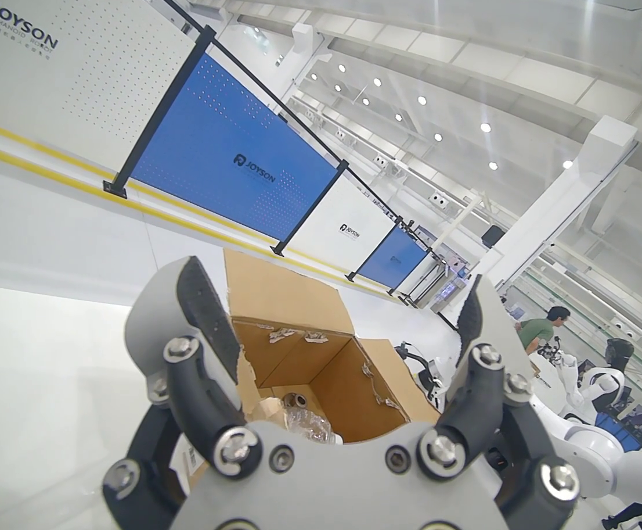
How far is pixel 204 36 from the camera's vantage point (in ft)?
5.206

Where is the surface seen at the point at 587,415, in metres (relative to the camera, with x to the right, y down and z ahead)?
(2.124, 1.214, 1.936)

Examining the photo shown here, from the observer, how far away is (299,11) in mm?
8964

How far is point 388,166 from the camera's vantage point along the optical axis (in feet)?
29.083

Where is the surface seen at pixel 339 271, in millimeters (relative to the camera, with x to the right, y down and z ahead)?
(256, 82, 3746)

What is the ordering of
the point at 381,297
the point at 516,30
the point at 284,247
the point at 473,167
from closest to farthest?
the point at 284,247
the point at 381,297
the point at 516,30
the point at 473,167

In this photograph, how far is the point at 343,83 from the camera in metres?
9.536

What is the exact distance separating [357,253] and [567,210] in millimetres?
5391

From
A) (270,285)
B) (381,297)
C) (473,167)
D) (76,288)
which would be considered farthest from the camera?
(473,167)

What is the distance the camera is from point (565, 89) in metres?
5.443

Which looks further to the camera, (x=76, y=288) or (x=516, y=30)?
(x=516, y=30)

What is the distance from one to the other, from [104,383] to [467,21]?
9251 millimetres

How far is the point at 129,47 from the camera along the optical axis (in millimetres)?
1477

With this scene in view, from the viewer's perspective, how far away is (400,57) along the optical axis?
27.084 ft

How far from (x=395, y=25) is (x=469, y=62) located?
282.2cm

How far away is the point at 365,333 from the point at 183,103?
2.534 m

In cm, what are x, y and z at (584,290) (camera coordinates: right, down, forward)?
(741.7, 72.3, 705.3)

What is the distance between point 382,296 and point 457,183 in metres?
5.777

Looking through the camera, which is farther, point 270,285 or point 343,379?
point 343,379

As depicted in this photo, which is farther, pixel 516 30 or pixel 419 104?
pixel 419 104

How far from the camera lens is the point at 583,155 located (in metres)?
5.342

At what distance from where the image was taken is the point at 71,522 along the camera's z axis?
24.7 centimetres

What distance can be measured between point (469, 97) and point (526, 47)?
6.362 ft
